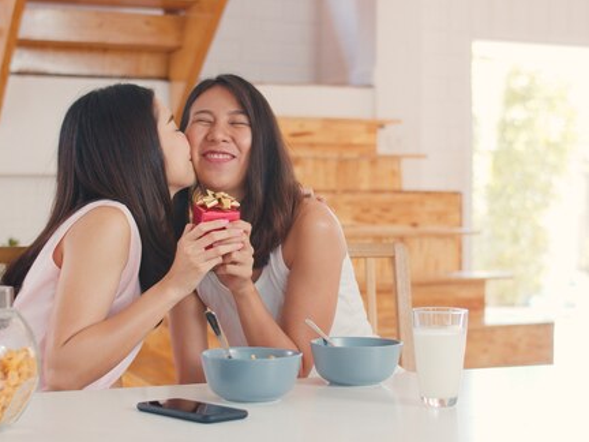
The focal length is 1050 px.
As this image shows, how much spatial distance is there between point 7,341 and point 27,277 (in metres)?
0.63

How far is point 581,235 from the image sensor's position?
330 inches

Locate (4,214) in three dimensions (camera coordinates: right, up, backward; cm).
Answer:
(-127, 3, -456)

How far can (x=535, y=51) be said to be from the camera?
5.86 meters

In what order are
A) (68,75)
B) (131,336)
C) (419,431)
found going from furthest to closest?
(68,75)
(131,336)
(419,431)

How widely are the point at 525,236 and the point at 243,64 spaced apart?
3807 mm

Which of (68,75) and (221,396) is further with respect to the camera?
(68,75)

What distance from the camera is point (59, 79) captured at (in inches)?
179

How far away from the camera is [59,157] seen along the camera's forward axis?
1.89 meters

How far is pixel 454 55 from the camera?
18.4 feet

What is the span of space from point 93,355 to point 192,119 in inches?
27.1

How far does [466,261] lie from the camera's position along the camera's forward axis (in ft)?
18.4

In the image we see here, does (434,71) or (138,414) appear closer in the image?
(138,414)

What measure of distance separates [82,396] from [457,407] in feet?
1.63

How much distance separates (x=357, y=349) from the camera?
1.49 m

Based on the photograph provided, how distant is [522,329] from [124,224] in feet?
8.62

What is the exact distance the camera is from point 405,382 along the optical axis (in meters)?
1.55

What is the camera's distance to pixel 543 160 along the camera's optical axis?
9252 millimetres

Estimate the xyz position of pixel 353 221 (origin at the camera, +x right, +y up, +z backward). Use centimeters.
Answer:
(26, 0, -453)

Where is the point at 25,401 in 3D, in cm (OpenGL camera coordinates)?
(-31, -21, -119)

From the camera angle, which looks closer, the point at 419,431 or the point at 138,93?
the point at 419,431

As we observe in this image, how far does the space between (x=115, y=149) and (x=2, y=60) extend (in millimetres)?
2411

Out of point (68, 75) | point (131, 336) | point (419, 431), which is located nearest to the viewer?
point (419, 431)
